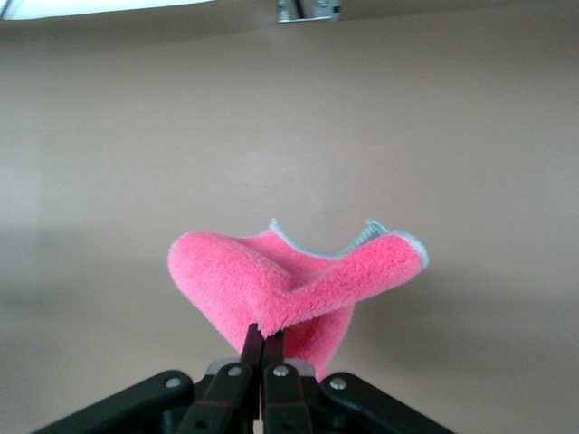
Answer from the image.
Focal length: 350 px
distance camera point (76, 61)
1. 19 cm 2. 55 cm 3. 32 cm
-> 2. 55 cm
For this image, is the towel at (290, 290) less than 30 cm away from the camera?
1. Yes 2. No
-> 1. Yes
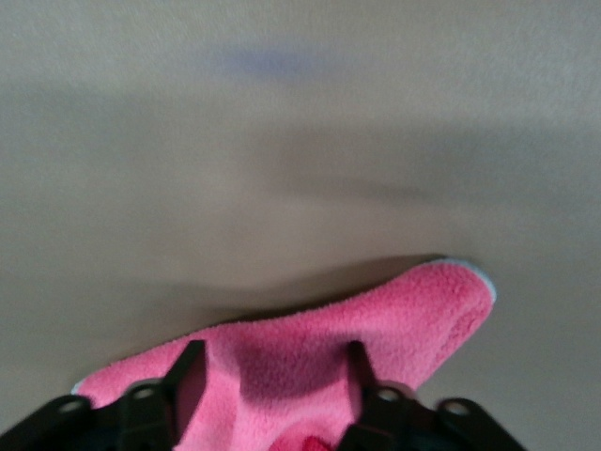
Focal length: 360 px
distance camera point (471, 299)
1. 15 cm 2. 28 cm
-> 1. 15 cm
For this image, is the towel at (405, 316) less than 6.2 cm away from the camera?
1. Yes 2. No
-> 2. No
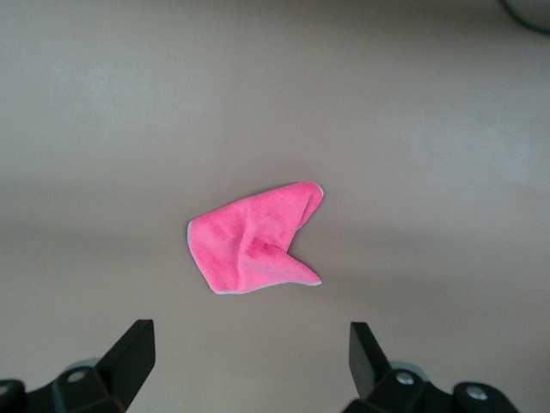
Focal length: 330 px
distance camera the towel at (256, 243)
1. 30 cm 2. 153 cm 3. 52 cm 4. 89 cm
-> 3. 52 cm
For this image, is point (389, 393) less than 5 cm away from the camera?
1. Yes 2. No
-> 2. No
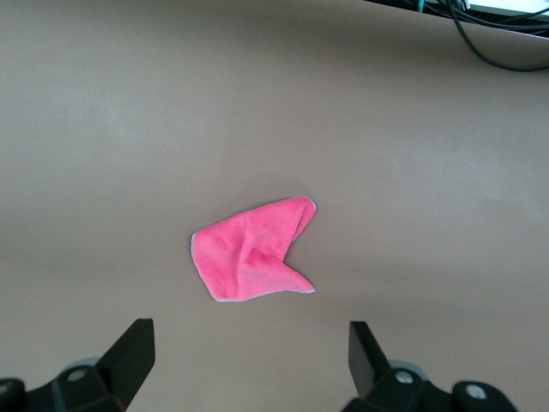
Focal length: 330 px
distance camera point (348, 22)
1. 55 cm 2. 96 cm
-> 1. 55 cm
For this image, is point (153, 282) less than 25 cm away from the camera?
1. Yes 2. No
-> 2. No
